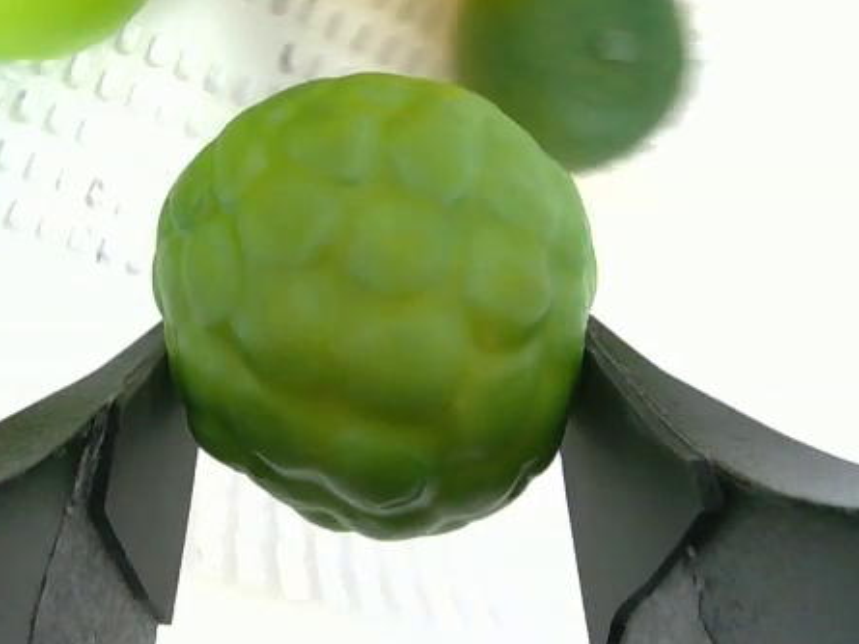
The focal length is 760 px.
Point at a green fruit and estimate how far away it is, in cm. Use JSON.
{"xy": [373, 268], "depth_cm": 9.5}
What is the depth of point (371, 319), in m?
0.095
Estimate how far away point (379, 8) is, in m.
0.244
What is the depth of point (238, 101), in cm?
23.8
